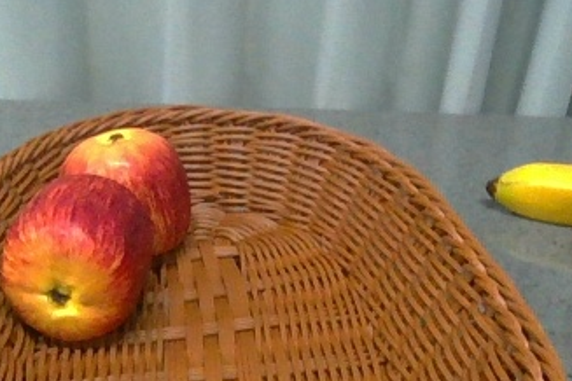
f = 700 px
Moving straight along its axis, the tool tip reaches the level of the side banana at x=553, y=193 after 330 mm.
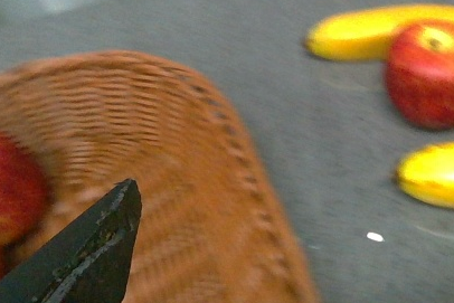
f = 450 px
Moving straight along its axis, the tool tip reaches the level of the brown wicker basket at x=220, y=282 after 79 mm.
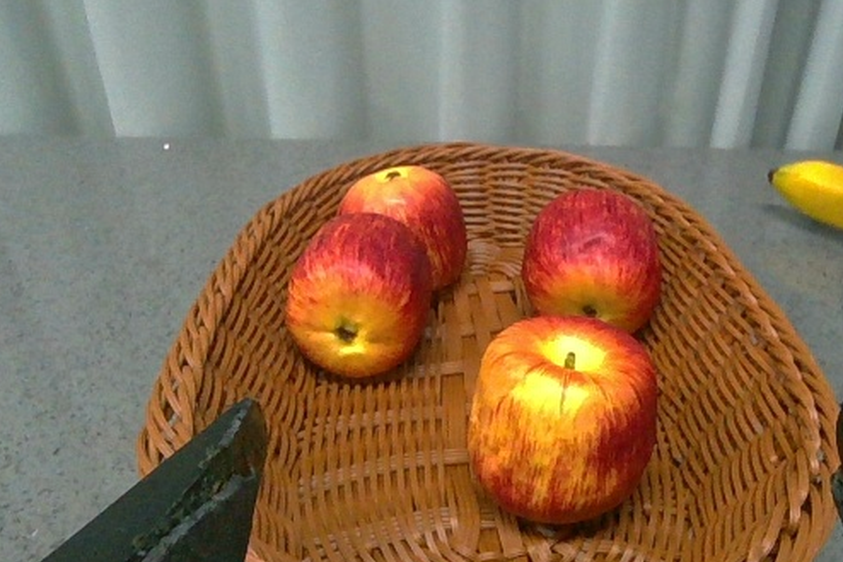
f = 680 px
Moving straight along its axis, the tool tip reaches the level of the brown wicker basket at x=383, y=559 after 78 mm.
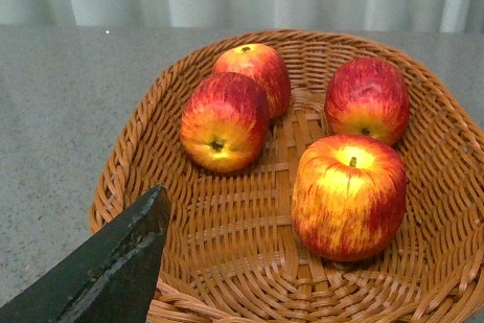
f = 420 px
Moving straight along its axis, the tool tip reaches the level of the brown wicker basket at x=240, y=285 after 78 mm.
